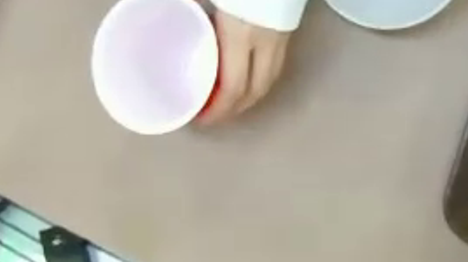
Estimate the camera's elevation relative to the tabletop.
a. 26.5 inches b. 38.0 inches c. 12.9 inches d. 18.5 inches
d
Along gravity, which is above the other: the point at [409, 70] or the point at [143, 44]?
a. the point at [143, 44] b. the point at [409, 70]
a
